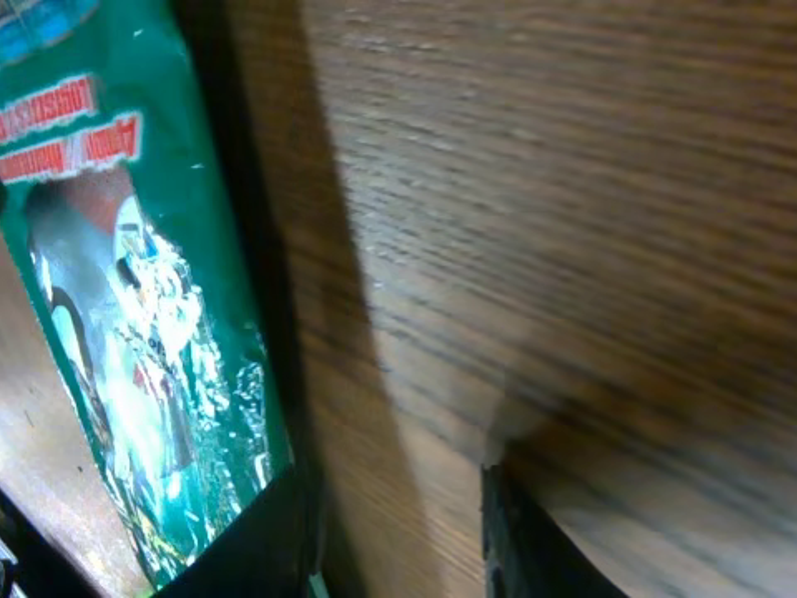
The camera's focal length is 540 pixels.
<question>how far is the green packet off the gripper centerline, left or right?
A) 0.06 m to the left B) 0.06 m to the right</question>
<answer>A) 0.06 m to the left</answer>
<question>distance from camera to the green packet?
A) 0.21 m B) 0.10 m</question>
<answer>B) 0.10 m</answer>
